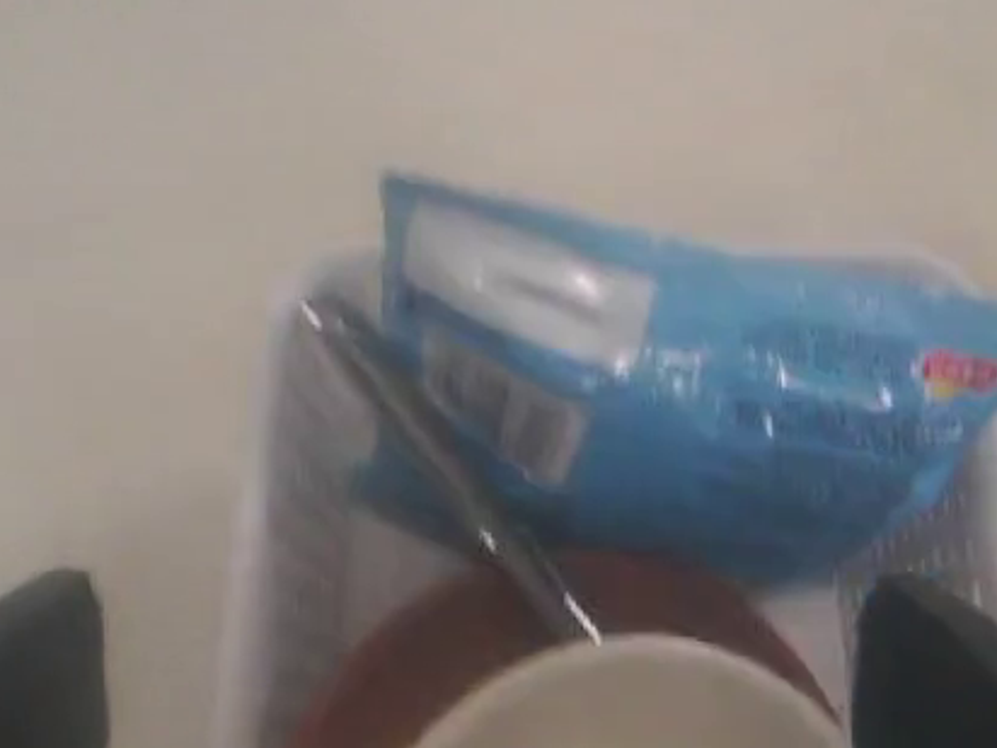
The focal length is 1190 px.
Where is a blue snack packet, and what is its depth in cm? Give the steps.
Position in the image: (736, 415)
Opposite edges: (395, 344), (961, 450)
Size in the image = √((961 − 395)² + (450 − 344)²) = 576 px
Real size ≈ 11.0 cm
Distance from the camera = focal length × real size ÷ size in the image = 1190 × 11.0 ÷ 576 = 22.7 cm
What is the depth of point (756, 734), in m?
0.213
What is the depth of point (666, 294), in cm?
22.3
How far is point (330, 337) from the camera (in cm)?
24.0
